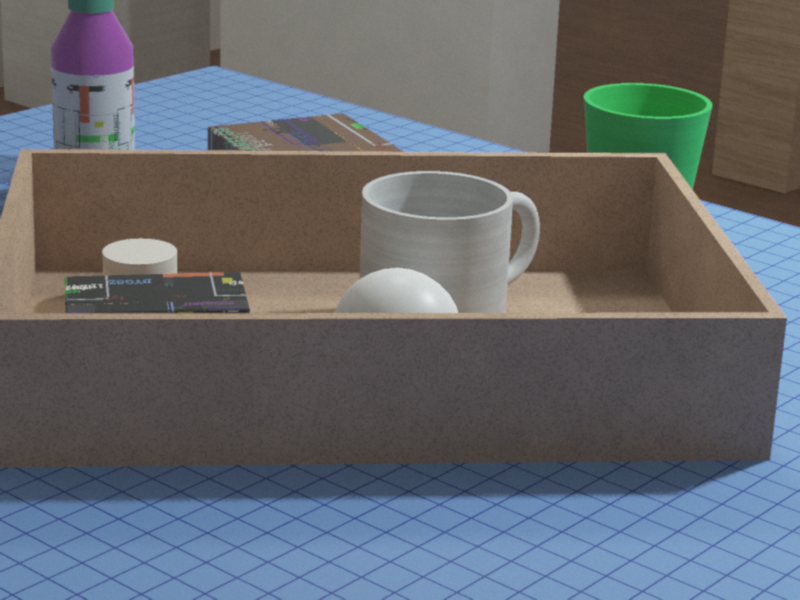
Operator: I'm checking: the mug near x=448, y=243 further than 48 cm from the camera? True or false?
Robot: True
Operator: What distance separates the bottle near x=92, y=80 from the camera? Report lengths in centimetres. Leave out the unit.
Robot: 127.1
Operator: Would the surface at x=728, y=409 be more than 40 cm from the camera in this shot? True or false?
Robot: True
